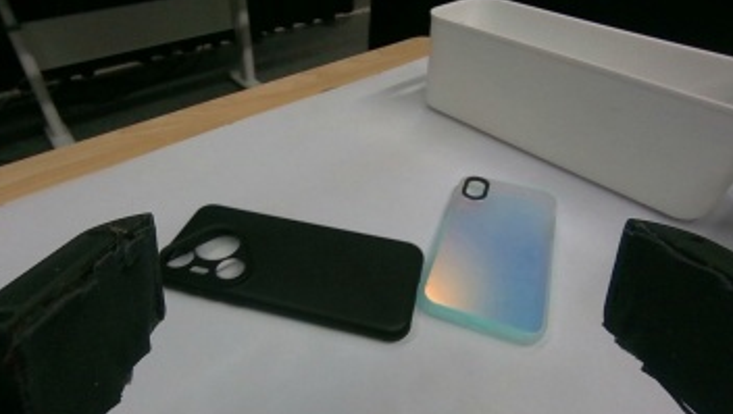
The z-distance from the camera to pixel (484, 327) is 0.265 metres.
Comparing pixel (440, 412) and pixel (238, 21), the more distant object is pixel (238, 21).
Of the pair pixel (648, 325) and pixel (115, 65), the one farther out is pixel (115, 65).
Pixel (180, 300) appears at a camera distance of 0.268 metres.
